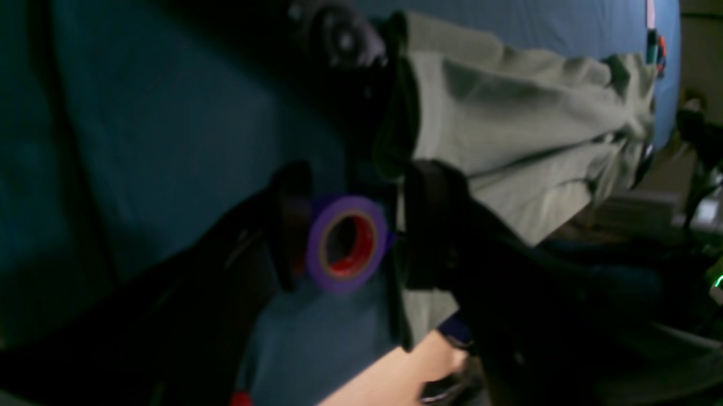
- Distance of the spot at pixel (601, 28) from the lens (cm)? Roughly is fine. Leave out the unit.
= 37
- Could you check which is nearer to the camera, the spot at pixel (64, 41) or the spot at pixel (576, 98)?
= spot at pixel (64, 41)
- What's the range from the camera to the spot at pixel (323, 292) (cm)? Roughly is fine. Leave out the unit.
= 17
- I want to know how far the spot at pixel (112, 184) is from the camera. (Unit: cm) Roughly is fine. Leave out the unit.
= 10
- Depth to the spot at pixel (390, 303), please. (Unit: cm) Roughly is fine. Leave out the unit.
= 21
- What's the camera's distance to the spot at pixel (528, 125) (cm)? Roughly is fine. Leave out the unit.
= 27
